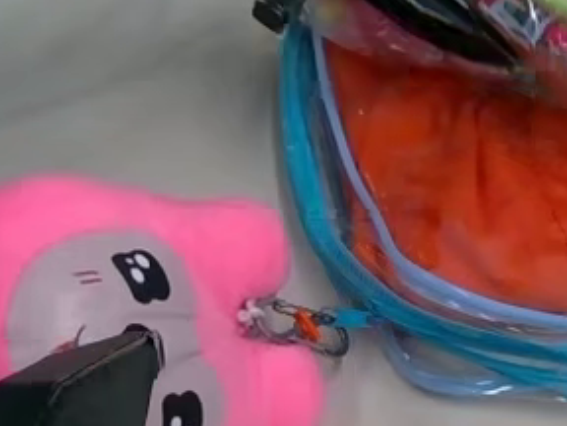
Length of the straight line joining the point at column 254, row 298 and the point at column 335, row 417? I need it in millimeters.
Close to 47 mm.
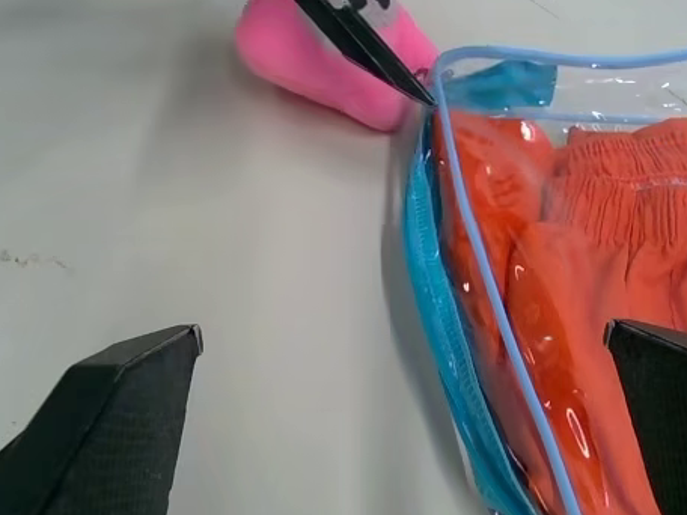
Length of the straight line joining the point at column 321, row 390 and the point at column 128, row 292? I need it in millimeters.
Close to 84 mm.
